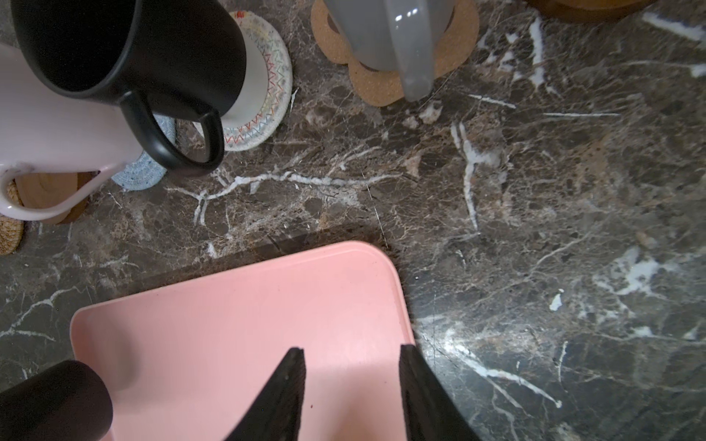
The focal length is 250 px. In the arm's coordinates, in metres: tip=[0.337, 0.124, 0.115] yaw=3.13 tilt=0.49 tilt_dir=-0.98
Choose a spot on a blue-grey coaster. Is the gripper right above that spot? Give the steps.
Blue-grey coaster: pixel (143, 173)
Spot straight below the gripper: (388, 280)
Offset right in the picture ≈ -0.241 m
Offset up in the picture ≈ 0.083 m
Picture right, in the arm's axes = (cos(yaw), sin(yaw)) = (cos(3.13), sin(3.13)) = (-1.000, 0.012)
Picture up, in the arm's axes = (-sin(yaw), cos(yaw)) = (-0.012, -1.000)
Move = offset right × picture right + offset up × picture up = -0.241 × (-1.000, 0.012) + 0.083 × (-0.012, -1.000) = (0.240, -0.086) m
Target = tip + move = (0.337, 0.124) + (0.240, -0.086) = (0.577, 0.038) m
Length of the move = √(0.240² + (-0.086)²) = 0.255 m
Lined up (within 0.02 m)? 0.255 ≥ 0.02, so no
